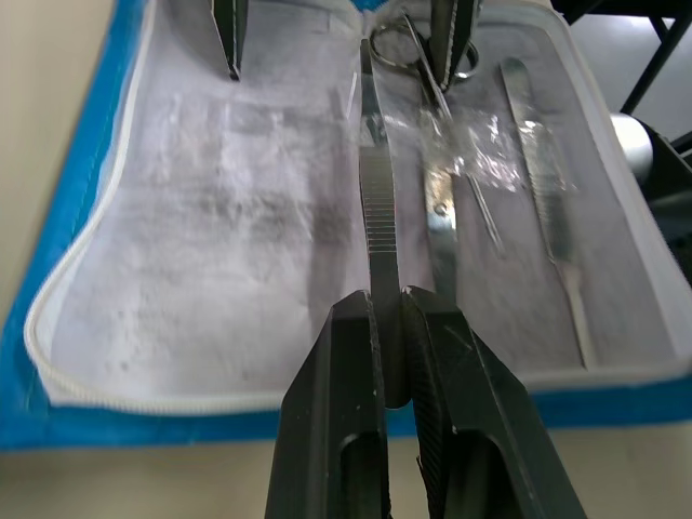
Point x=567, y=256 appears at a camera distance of 0.15m.
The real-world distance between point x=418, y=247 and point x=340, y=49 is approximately 0.09m.
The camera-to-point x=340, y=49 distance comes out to 0.16m.
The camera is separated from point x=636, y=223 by 0.15m.
